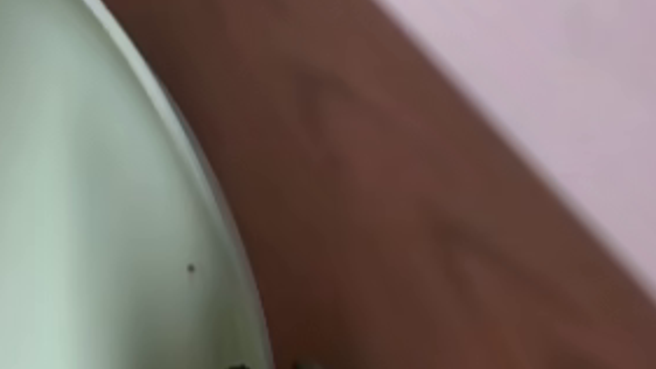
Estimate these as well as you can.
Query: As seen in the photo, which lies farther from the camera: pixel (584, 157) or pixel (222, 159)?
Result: pixel (584, 157)
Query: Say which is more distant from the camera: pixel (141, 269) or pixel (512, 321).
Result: pixel (512, 321)
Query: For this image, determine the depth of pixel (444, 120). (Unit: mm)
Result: 463
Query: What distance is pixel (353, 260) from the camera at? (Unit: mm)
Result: 374
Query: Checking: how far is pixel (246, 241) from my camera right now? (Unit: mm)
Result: 345
